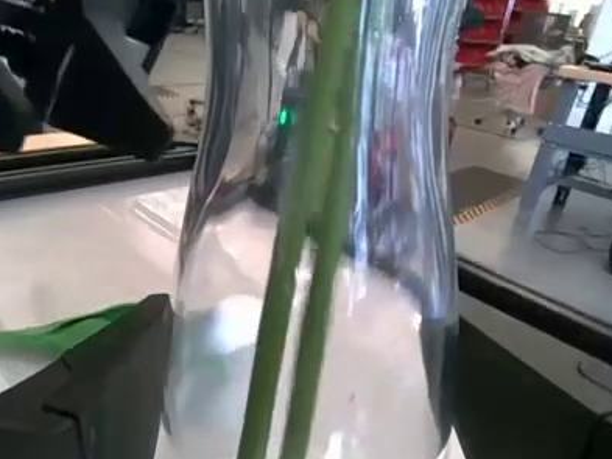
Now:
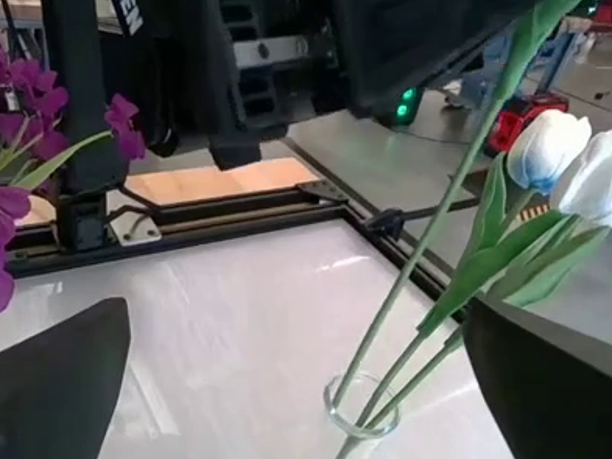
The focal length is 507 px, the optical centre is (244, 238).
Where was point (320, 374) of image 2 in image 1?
hidden
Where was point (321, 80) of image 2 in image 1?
moved
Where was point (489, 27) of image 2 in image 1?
moved
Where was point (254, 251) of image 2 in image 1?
[60, 207]
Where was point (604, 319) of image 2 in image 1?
hidden
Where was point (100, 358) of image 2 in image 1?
on the gripper
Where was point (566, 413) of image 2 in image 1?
on the gripper
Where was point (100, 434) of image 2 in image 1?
on the gripper
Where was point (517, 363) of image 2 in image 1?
on the gripper
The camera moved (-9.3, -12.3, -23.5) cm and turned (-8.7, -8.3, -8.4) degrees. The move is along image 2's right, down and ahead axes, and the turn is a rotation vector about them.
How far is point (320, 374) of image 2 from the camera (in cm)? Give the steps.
Match in image 1: hidden, so can't triangulate
Depth by eye ≈ 50.3 cm
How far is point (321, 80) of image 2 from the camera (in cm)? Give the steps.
Match in image 1: it moved, so can't triangulate
Depth by eye ≈ 20.1 cm
